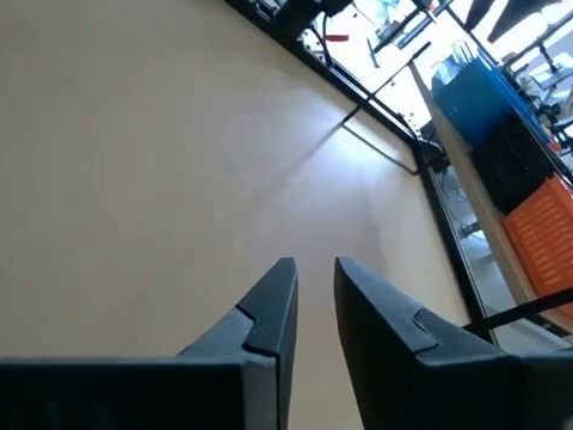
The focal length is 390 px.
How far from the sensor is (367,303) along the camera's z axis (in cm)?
7.9

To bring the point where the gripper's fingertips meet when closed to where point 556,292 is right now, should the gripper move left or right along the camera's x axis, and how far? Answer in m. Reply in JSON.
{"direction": "right", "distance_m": 0.215}

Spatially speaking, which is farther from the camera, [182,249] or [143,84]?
[143,84]

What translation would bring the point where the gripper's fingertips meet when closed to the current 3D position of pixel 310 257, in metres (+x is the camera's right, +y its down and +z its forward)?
(0.014, 0.026, 0.301)

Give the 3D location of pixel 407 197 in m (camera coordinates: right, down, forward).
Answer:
(0.216, -0.031, 0.691)

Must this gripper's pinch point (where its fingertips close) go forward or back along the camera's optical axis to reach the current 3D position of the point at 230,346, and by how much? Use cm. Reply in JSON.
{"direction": "back", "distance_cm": 4.9}

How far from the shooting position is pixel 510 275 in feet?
1.113

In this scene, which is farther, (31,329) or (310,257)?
(310,257)

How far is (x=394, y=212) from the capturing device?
61.9cm

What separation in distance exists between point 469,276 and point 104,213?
0.567m

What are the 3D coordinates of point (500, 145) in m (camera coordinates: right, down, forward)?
(0.241, -0.078, 0.432)

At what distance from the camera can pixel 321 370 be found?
33.4cm

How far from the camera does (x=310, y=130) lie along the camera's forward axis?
0.578 metres

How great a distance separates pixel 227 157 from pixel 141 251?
0.529 ft

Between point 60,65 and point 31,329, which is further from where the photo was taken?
point 60,65

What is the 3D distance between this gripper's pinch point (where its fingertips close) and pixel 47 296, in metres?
0.193

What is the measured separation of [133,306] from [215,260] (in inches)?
3.23

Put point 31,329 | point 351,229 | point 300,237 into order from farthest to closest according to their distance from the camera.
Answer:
point 351,229 > point 300,237 > point 31,329

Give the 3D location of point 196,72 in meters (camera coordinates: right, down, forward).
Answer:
(-0.107, -0.170, 0.462)

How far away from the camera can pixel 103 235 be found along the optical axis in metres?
0.270

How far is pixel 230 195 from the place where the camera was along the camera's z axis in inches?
15.03

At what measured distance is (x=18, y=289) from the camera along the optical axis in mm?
219

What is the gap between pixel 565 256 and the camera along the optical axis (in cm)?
32.2

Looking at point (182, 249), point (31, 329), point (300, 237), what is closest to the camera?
point (31, 329)

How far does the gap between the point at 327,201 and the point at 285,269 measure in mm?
406

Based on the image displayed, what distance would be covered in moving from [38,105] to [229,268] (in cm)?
19.3

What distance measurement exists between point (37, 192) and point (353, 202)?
0.387 metres
